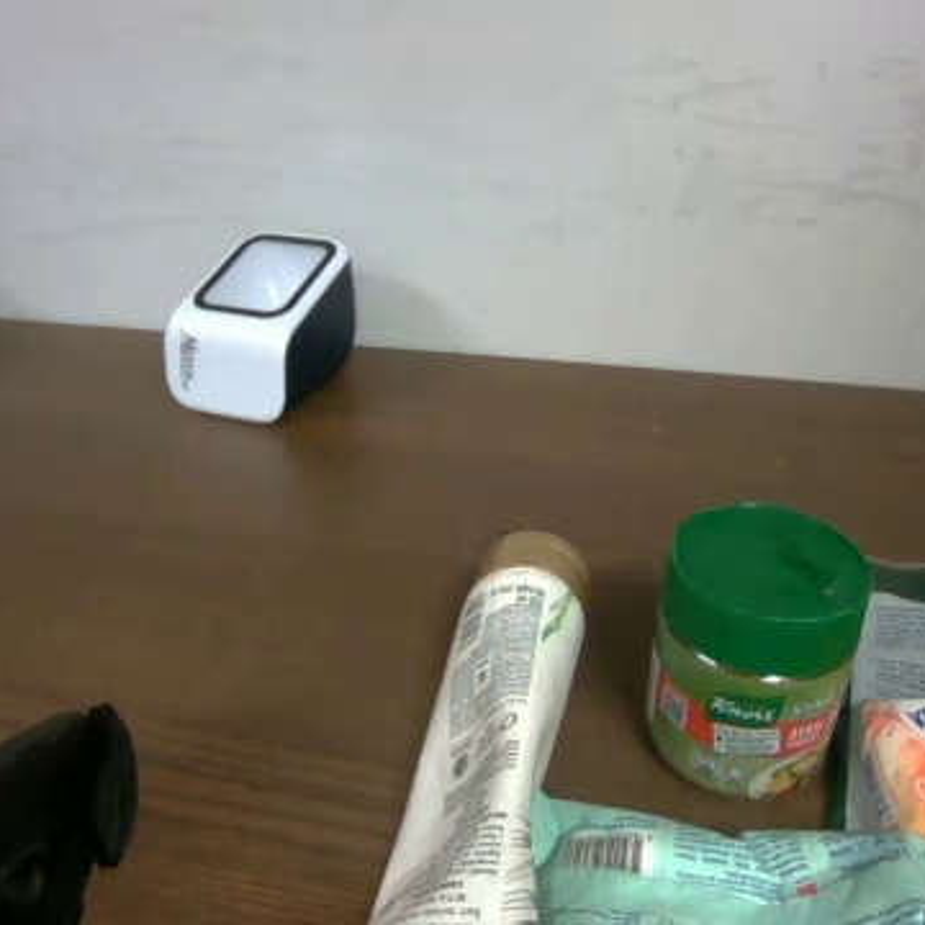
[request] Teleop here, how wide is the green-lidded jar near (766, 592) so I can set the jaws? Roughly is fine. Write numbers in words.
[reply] Six centimetres
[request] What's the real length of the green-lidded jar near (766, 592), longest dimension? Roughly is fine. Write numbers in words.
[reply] Ten centimetres
